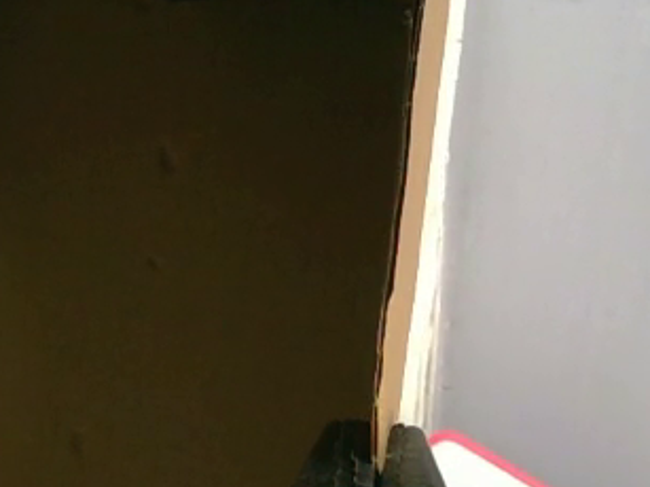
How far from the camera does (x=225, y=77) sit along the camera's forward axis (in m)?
0.176

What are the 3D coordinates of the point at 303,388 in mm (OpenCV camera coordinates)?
(-4, 27, 172)

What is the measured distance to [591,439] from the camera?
0.644 meters

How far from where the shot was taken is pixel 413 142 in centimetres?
16.2

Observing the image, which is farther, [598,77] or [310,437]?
[598,77]

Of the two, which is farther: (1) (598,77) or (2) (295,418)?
(1) (598,77)

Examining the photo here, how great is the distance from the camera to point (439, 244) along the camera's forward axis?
2.086 ft

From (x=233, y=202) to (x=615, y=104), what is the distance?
47.7cm

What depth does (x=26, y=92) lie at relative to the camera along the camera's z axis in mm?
185

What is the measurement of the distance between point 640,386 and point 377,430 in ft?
1.767

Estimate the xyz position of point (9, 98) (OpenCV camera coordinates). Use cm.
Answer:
(-6.0, -2.7, 18.6)

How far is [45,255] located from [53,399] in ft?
0.093

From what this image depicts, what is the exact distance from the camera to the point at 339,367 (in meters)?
0.170

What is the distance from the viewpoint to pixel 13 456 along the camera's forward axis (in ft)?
0.614

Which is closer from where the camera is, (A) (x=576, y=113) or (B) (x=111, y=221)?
(B) (x=111, y=221)

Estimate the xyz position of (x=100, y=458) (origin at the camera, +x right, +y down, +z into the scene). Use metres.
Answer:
(-0.044, 0.043, 0.183)

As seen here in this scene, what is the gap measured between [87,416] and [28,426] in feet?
0.042

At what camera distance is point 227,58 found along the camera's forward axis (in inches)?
6.91

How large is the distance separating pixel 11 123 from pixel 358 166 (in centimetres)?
6.9

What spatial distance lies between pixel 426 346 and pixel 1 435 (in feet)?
1.482

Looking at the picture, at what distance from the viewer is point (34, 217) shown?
0.607 ft
